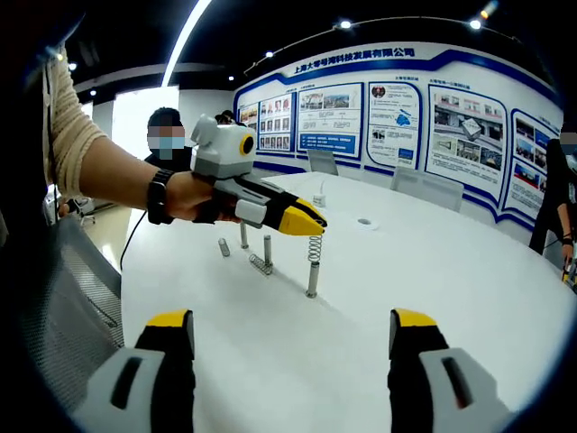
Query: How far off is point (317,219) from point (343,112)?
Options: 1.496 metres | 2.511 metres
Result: 2.511 metres
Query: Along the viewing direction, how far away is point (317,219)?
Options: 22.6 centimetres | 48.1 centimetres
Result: 22.6 centimetres
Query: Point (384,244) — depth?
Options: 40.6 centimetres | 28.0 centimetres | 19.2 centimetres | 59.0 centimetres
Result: 40.6 centimetres
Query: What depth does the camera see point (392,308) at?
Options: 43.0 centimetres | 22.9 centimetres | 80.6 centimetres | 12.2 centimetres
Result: 22.9 centimetres
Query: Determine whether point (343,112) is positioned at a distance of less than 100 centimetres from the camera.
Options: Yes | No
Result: No
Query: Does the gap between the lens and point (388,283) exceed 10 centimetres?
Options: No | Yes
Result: Yes
